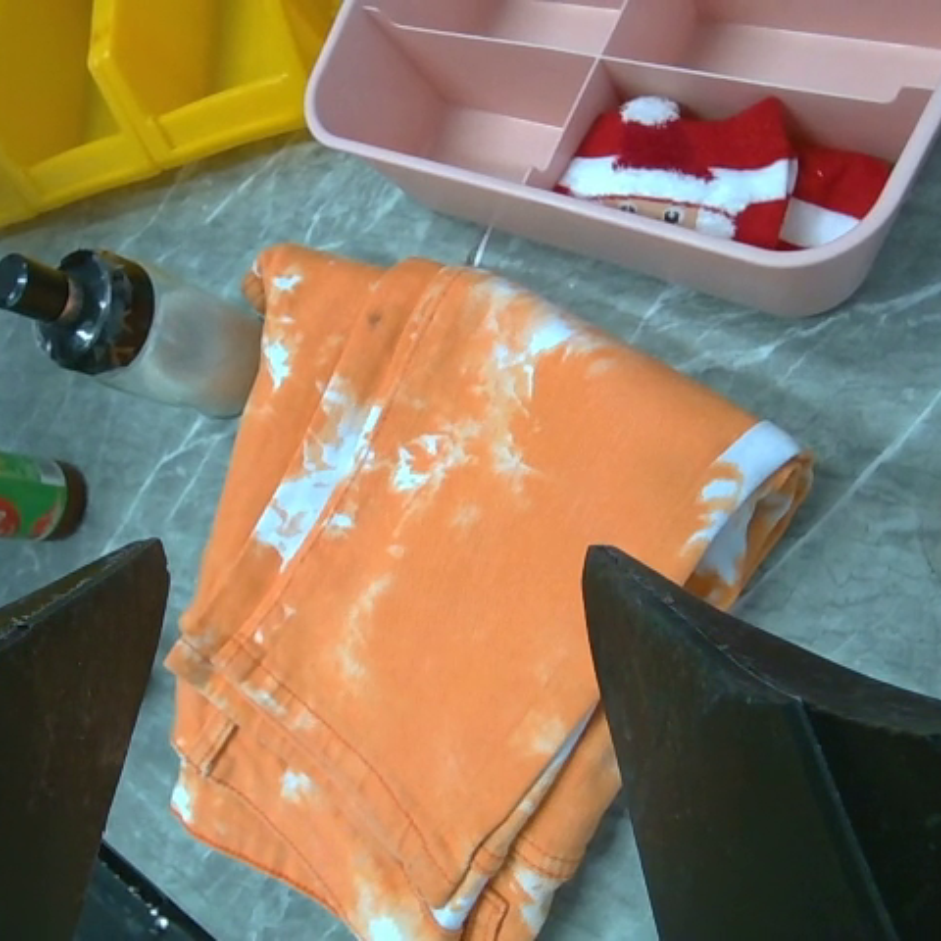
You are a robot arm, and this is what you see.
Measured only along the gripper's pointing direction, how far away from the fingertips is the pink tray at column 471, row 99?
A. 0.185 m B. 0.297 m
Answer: B. 0.297 m
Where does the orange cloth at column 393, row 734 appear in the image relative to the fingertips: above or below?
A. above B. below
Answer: B. below
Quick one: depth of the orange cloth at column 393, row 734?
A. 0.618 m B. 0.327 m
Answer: B. 0.327 m
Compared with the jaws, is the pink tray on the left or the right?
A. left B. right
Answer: B. right
